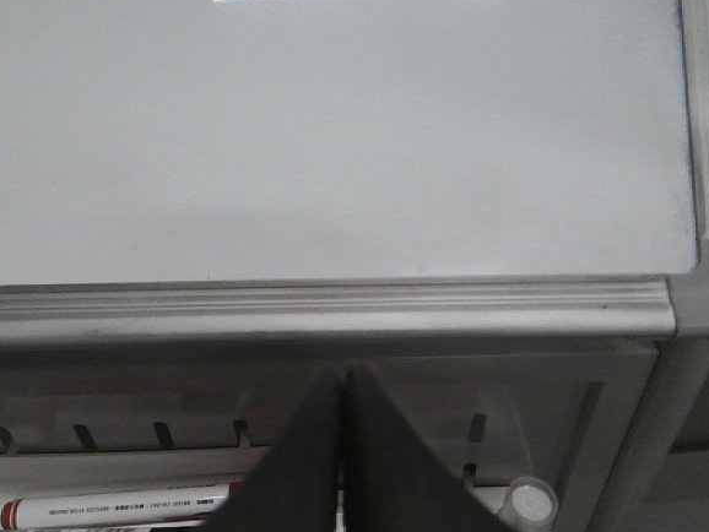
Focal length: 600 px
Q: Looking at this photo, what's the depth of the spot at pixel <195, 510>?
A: 30 centimetres
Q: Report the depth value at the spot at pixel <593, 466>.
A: 31 centimetres
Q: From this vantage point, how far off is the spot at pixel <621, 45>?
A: 20 centimetres
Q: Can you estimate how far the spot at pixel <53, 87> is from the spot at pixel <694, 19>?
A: 21 centimetres
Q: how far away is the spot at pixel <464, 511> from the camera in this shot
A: 7 centimetres
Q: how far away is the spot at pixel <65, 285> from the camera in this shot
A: 20 centimetres
